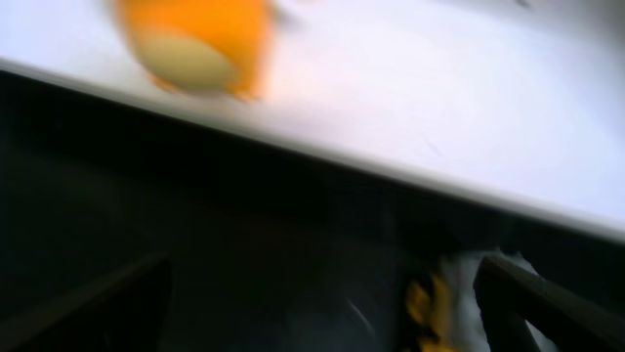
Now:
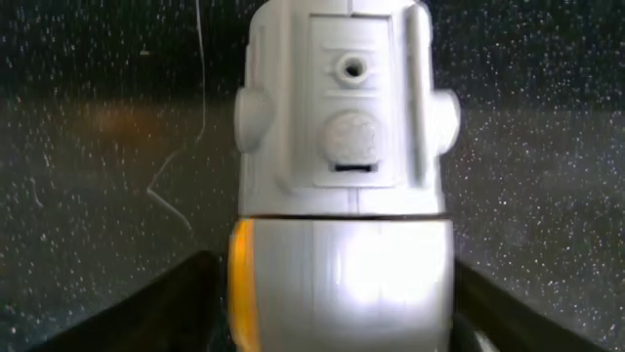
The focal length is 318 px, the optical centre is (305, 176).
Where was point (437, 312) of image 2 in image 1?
moved
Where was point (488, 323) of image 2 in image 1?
on the gripper
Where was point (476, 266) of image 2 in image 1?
out of view
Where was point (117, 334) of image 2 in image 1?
on the gripper
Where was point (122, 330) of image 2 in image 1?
on the gripper
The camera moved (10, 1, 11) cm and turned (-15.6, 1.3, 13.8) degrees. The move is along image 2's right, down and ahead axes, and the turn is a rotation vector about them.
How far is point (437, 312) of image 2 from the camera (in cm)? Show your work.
Same point in image 1: it moved, so can't triangulate
Estimated depth ≈ 7.2 cm
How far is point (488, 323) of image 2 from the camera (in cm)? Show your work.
Same point in image 1: it moves with the camera, so can't triangulate
Estimated depth ≈ 6.2 cm
